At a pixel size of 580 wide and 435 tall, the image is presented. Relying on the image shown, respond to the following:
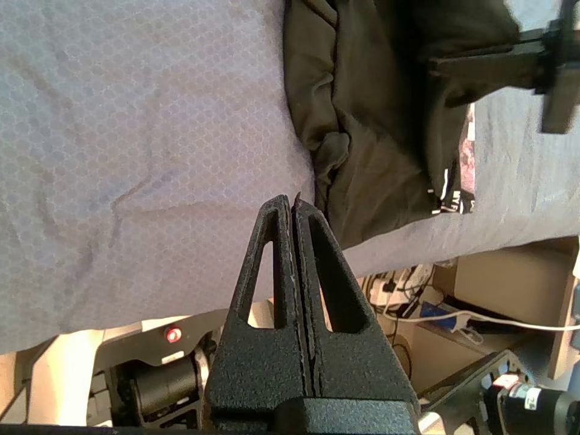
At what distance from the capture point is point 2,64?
201 mm

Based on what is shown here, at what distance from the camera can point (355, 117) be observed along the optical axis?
348mm

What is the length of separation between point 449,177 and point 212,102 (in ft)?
0.956

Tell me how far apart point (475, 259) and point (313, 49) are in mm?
1372

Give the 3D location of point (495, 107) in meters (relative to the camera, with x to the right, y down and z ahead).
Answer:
(0.271, -0.146, 0.548)

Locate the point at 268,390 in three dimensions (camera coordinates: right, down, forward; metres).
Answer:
(-0.004, 0.031, 0.069)

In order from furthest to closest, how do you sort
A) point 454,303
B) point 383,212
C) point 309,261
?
point 454,303, point 383,212, point 309,261

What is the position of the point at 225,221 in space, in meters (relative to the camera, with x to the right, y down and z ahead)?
(-0.052, 0.003, 0.308)

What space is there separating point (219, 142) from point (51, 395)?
1.712ft

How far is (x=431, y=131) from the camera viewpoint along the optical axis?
403mm

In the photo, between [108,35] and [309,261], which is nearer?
[309,261]

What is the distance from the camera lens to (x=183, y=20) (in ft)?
0.868

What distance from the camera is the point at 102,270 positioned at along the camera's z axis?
256 millimetres

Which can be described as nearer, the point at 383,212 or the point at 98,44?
the point at 98,44

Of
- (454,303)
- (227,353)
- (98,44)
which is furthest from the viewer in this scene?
(454,303)

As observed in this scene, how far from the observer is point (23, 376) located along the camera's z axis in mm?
555

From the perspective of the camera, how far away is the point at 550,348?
1.298 meters

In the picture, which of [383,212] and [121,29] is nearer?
[121,29]

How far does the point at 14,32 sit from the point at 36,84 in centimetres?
3.0

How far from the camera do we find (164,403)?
72.2 centimetres

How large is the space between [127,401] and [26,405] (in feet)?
0.584

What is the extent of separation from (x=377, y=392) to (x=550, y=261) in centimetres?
141.9

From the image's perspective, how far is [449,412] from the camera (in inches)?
20.03
